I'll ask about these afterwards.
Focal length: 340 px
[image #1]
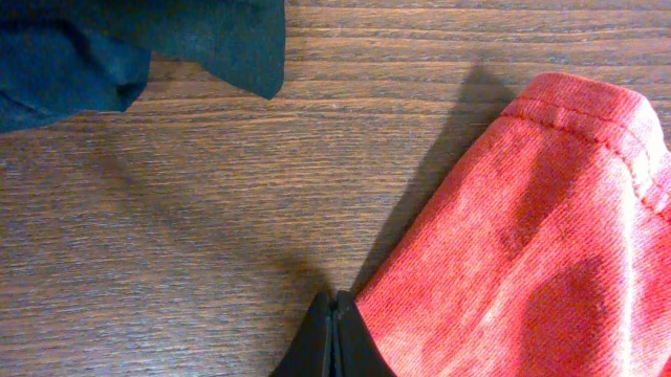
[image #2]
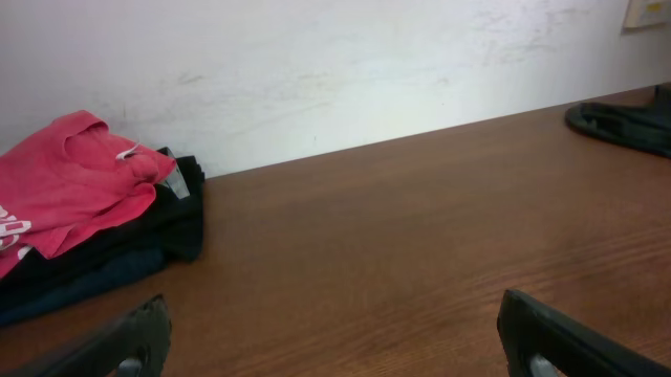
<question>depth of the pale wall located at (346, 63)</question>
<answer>0.585m</answer>
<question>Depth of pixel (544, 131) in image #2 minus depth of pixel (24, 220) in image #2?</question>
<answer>0.275m</answer>
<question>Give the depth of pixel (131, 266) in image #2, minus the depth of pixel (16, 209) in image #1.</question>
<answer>0.270m</answer>
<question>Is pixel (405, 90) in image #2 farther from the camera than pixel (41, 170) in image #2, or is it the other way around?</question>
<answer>pixel (405, 90) in image #2</answer>
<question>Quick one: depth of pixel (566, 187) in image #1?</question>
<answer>0.094m</answer>
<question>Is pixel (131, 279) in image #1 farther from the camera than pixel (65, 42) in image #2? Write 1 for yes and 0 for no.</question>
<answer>0</answer>
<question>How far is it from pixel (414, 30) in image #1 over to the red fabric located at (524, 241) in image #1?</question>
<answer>0.075m</answer>
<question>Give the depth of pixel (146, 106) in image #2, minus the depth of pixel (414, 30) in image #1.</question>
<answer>0.417m</answer>
